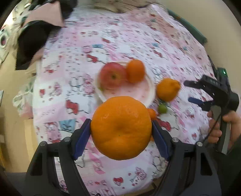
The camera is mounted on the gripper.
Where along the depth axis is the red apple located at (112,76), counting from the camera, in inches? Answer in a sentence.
The red apple located at (112,76) is at a depth of 9.6in.

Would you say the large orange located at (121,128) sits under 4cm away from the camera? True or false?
False

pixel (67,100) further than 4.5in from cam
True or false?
True

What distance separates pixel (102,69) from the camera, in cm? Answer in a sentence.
The range from the camera to pixel (102,69) is 25.6cm.

